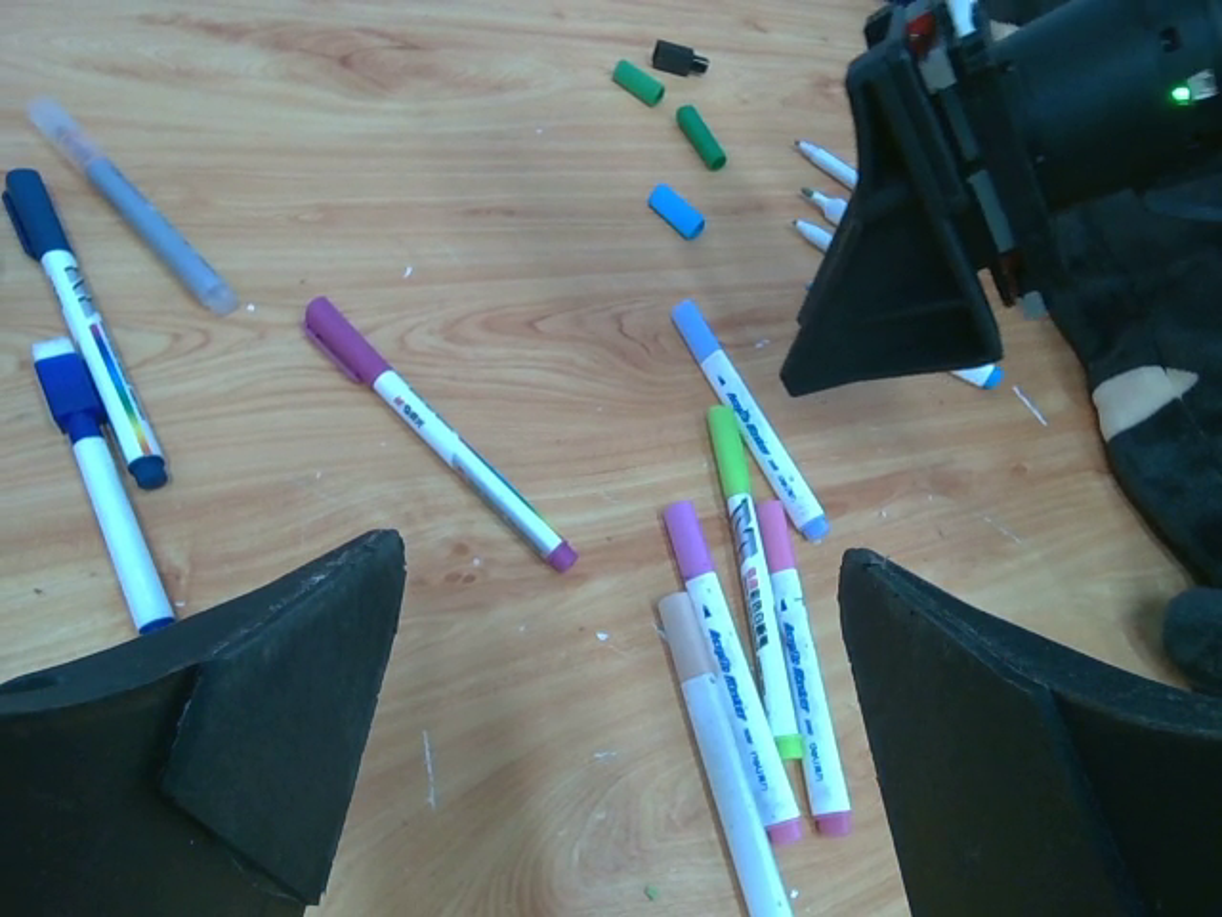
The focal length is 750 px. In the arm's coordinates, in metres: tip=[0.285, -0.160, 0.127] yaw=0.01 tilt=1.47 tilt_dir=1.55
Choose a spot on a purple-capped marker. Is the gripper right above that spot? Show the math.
Purple-capped marker: pixel (436, 430)
Where the gripper would land: (522, 712)
Gap right in the picture ≈ -0.044 m
Gap up in the picture ≈ 0.093 m
Picture right, in the arm's axes = (cos(yaw), sin(yaw)) = (cos(0.01), sin(0.01)) = (1.000, 0.010)
Picture up, in the arm's axes = (-sin(yaw), cos(yaw)) = (-0.010, 1.000)
Move = gap right × picture right + gap up × picture up = -0.044 × (1.000, 0.010) + 0.093 × (-0.010, 1.000) = (-0.045, 0.093) m
Goal = tip + move = (0.285, -0.160) + (-0.045, 0.093) = (0.240, -0.067) m
Distance to move = √((-0.045)² + 0.093²) = 0.103 m
Lined up (within 0.02 m)? 0.103 ≥ 0.02, so no
